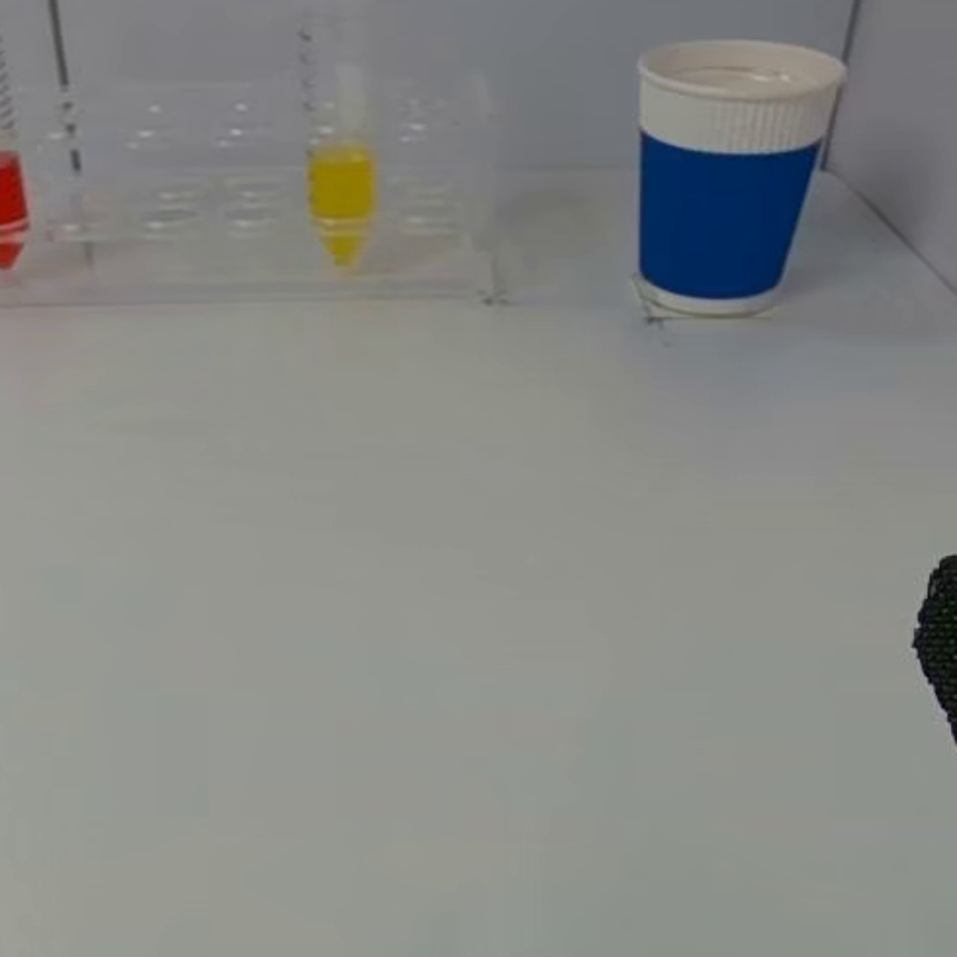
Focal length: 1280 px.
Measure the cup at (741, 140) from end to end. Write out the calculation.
True size: about 10.9 cm
Opposite edges: (741, 42), (741, 314)
Size in the image = 314 - 42 = 272 px
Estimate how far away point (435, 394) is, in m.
0.476
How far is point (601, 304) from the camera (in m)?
0.538
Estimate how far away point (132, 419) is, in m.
0.464
